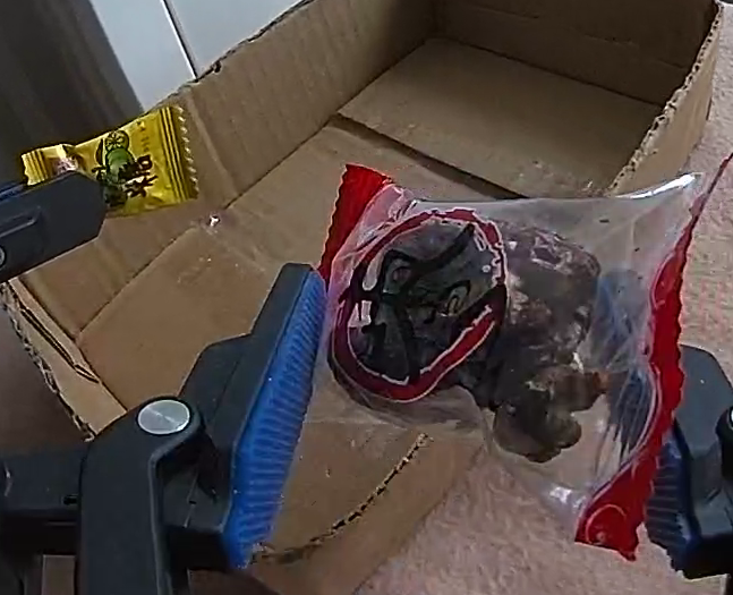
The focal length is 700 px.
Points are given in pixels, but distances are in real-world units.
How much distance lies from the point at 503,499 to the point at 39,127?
385 millimetres

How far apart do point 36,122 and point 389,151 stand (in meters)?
0.271

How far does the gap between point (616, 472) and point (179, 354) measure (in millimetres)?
204

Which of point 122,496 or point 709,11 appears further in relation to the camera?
point 709,11

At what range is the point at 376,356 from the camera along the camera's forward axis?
100 millimetres

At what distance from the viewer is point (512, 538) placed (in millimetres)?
196

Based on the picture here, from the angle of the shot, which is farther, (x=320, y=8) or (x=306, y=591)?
(x=320, y=8)

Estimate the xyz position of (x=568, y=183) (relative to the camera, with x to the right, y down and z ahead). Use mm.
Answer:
(80, -44, 266)

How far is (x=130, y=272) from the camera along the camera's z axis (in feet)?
0.922

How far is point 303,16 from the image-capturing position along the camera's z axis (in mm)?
287

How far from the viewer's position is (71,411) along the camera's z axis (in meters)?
0.178

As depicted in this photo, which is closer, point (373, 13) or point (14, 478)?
point (14, 478)

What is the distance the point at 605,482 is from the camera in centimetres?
8.2

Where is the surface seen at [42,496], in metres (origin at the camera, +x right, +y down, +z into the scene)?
(-0.040, 0.027, 0.079)

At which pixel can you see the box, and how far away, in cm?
(267, 117), 29.7 cm

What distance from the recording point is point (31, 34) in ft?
1.272

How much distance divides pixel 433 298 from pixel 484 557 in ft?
0.415

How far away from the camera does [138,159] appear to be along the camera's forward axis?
170 millimetres

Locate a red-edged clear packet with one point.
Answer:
[505, 298]
